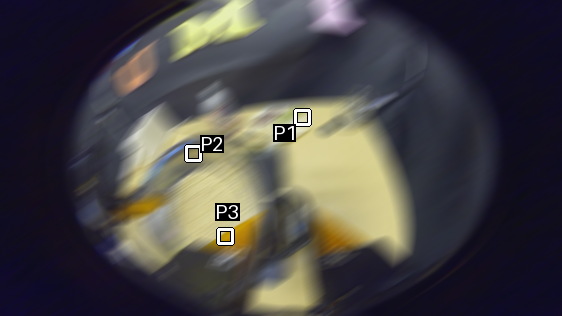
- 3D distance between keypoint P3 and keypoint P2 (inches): 7.5
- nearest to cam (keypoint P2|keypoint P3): keypoint P3
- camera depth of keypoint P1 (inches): 16.5
